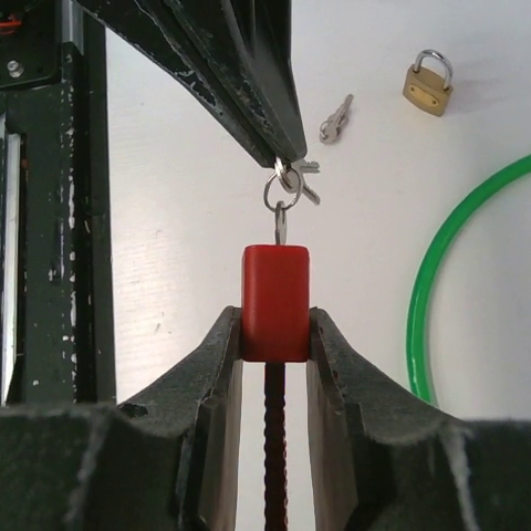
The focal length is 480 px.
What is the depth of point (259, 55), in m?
0.13
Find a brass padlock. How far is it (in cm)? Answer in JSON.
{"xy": [426, 91], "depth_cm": 36.0}
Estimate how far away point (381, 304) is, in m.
0.35
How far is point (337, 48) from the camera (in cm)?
40.4
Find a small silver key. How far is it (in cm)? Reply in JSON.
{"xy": [335, 122], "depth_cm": 38.1}
